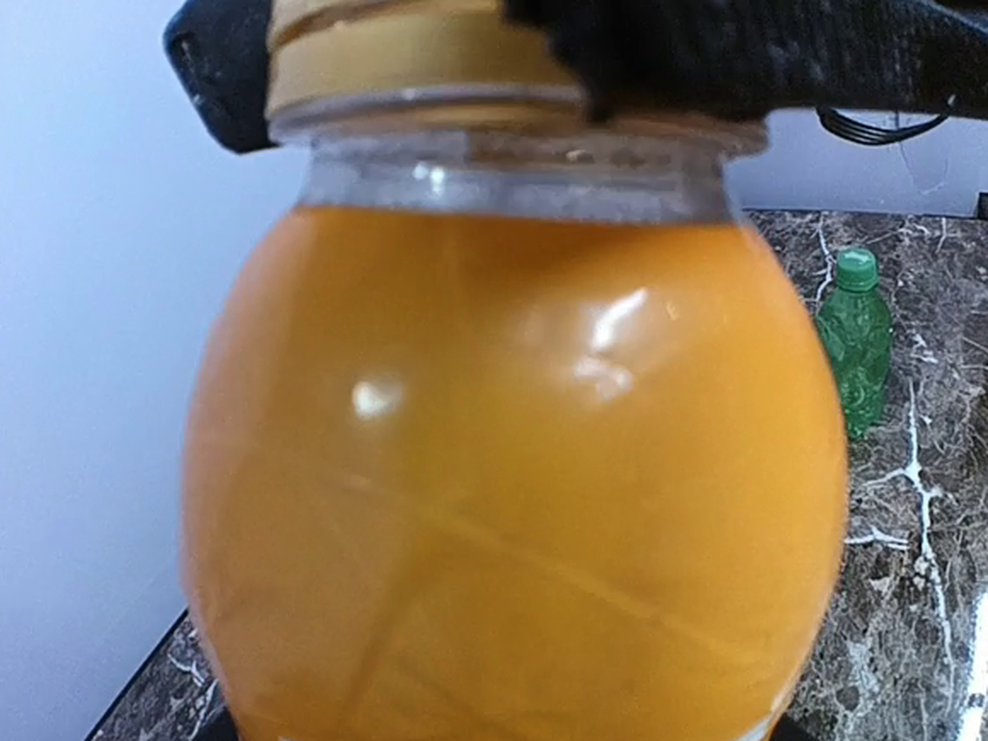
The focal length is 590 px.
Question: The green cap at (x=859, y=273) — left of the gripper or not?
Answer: No.

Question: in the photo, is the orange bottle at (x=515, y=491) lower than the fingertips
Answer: No.

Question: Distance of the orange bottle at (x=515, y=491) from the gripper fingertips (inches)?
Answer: It measures 2.4 inches.

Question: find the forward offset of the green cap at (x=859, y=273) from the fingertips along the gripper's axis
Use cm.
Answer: Close to 26.9 centimeters.

